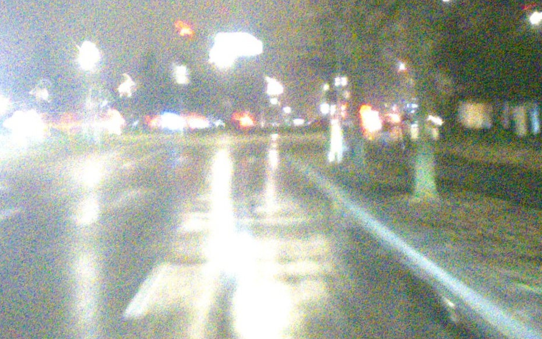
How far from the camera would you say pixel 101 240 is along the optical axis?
13.3 metres

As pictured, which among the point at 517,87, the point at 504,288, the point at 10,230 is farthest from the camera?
the point at 517,87

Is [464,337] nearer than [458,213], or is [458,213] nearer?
[464,337]

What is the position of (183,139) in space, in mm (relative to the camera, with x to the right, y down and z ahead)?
(-7304, -2384, 78570)

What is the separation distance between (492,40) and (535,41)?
9.73ft

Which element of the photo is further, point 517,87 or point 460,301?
point 517,87

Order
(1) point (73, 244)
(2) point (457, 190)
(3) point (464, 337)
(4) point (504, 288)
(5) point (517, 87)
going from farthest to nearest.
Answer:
(5) point (517, 87)
(2) point (457, 190)
(1) point (73, 244)
(4) point (504, 288)
(3) point (464, 337)

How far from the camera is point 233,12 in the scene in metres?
53.4

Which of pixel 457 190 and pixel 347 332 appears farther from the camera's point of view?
pixel 457 190

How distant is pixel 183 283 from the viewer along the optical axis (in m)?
9.56

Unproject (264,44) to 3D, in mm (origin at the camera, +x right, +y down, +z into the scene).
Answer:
(-389, -6795, 53676)

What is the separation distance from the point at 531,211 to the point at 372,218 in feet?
9.10

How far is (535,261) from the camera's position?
10.4 meters

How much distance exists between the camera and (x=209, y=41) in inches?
2105

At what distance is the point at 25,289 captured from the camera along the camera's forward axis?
9298 mm

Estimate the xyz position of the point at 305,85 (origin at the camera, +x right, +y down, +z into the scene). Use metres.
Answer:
(2.00, -4.56, 53.74)

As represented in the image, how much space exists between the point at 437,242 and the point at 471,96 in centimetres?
2717

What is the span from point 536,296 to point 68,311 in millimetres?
4014

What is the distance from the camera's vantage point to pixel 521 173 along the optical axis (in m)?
25.7

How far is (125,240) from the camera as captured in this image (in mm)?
12937

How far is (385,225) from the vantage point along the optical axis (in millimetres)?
14132

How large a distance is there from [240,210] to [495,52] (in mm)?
25986

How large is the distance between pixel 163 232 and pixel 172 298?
4.86m
